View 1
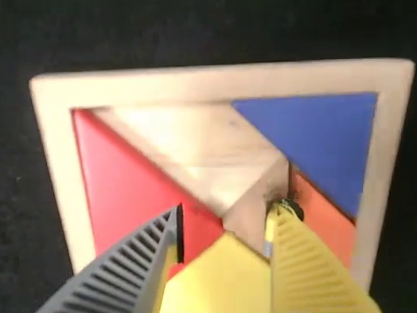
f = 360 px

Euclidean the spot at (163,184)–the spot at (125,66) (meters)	0.042
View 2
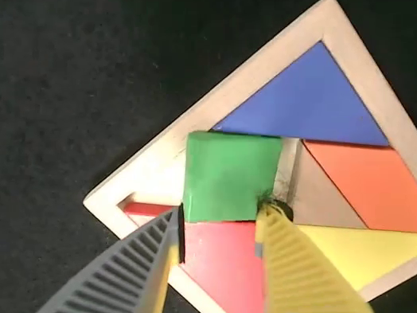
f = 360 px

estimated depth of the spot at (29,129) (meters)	0.133
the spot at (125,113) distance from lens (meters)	0.132
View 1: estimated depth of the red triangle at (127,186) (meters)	0.128
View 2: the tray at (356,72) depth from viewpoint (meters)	0.118
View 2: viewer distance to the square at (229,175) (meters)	0.129
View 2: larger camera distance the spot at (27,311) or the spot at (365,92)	spot at (27,311)
